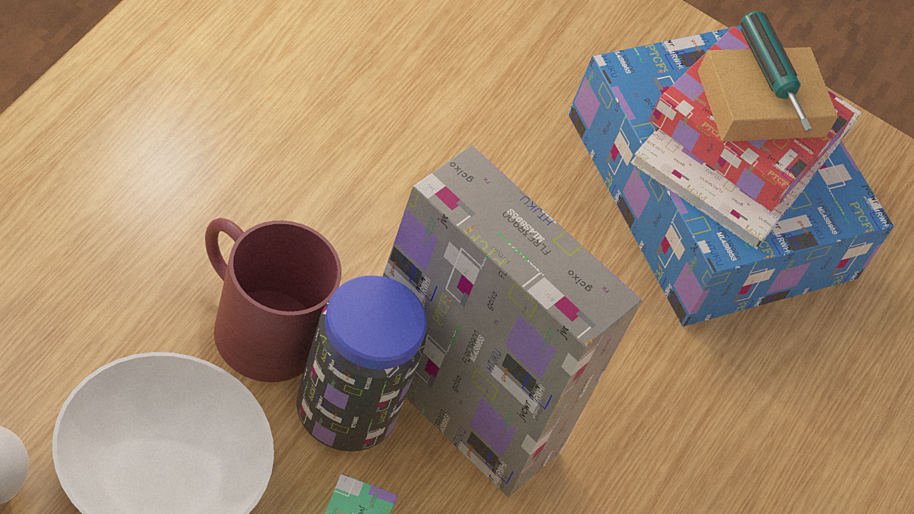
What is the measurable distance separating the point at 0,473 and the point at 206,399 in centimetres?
16.8

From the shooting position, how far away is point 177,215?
59.83 inches

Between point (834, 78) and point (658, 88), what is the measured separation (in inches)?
51.77

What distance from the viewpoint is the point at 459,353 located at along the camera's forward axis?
4.537 ft

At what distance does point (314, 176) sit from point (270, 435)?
0.27m

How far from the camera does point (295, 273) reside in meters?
1.47

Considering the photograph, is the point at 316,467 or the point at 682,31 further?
the point at 682,31

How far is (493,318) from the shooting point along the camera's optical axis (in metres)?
1.33

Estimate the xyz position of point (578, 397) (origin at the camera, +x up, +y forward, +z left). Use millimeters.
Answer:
(-99, 1374, -86)

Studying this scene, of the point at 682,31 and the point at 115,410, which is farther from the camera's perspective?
the point at 682,31

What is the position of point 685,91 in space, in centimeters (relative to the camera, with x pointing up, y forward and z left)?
(13.1, 154.0, -18.1)

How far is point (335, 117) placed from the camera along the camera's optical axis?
1.61m

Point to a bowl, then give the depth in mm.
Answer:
[162,439], 1404 mm

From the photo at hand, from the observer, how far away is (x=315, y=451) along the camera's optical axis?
143.0cm

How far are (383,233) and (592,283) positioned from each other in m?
0.30

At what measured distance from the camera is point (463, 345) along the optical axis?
1373 millimetres

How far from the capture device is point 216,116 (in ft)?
5.19

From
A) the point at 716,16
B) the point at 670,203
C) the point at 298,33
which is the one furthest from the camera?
the point at 716,16

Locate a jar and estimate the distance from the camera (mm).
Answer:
(361, 363), 1334 mm
